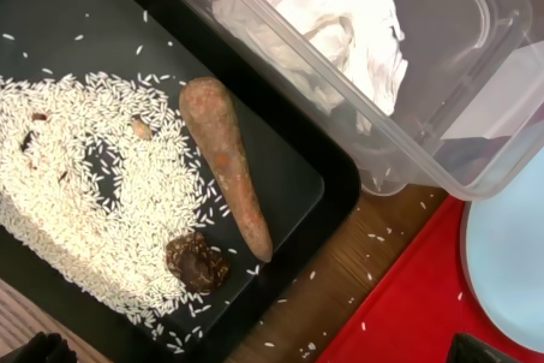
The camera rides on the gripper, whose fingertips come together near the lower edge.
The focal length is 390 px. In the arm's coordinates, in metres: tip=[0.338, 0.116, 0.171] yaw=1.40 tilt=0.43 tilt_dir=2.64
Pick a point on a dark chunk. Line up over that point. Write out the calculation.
Dark chunk: at (196, 263)
Where the gripper would land: (221, 253)
Offset right in the picture ≈ -0.017 m
Offset up in the picture ≈ -0.004 m
Picture right, in the arm's axes = (cos(yaw), sin(yaw)) = (cos(1.40), sin(1.40)) = (0.170, 0.985)
Picture up, in the arm's axes = (-sin(yaw), cos(yaw)) = (-0.985, 0.170)
Move = offset right × picture right + offset up × picture up = -0.017 × (0.170, 0.985) + (-0.004) × (-0.985, 0.170) = (0.001, -0.017) m
Goal = tip + move = (0.338, 0.116) + (0.001, -0.017) = (0.339, 0.099) m
Length of the move = √(0.001² + (-0.017)²) = 0.017 m
Lined up to begin with (within 0.02 m)? 0.017 < 0.02, so yes
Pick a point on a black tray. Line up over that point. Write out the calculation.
Black tray: at (303, 171)
Where the gripper would land: (221, 253)
Offset right in the picture ≈ 0.057 m
Offset up in the picture ≈ 0.058 m
Picture right, in the arm's axes = (cos(yaw), sin(yaw)) = (cos(1.40), sin(1.40)) = (0.170, 0.985)
Picture up, in the arm's axes = (-sin(yaw), cos(yaw)) = (-0.985, 0.170)
Move = offset right × picture right + offset up × picture up = 0.057 × (0.170, 0.985) + 0.058 × (-0.985, 0.170) = (-0.047, 0.066) m
Goal = tip + move = (0.338, 0.116) + (-0.047, 0.066) = (0.291, 0.182) m
Length of the move = √((-0.047)² + 0.066²) = 0.081 m
Lined up to begin with (within 0.02 m)? 0.081 ≥ 0.02, so no
